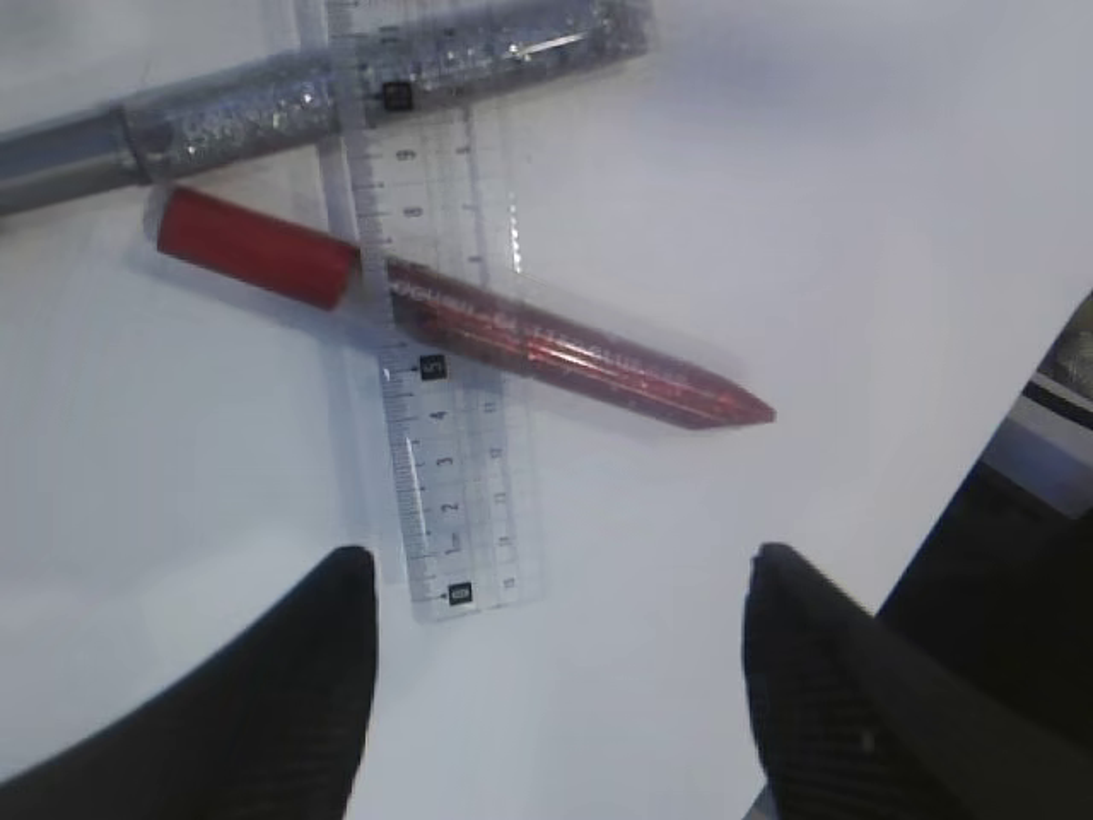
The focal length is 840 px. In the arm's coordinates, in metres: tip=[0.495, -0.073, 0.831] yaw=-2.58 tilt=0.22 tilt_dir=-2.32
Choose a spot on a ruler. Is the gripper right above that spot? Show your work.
Ruler: at (436, 429)
Where the gripper would land: (493, 435)
Gap right in the image ≈ -0.012 m
Gap up in the image ≈ 0.003 m
Image right, in the arm's axes = (cos(yaw), sin(yaw)) = (cos(-2.58), sin(-2.58)) = (-0.846, -0.533)
Image up, in the arm's axes = (-sin(yaw), cos(yaw)) = (0.533, -0.846)
Move = gap right * image right + gap up * image up = -0.012 * (-0.846, -0.533) + 0.003 * (0.533, -0.846) = (0.012, 0.004) m
New position = tip + move = (0.495, -0.073) + (0.012, 0.004) = (0.507, -0.069) m
Length of the move = sqrt(0.012^2 + 0.004^2) = 0.013 m
Lined up (within 0.02 m)? 0.013 < 0.02, so yes
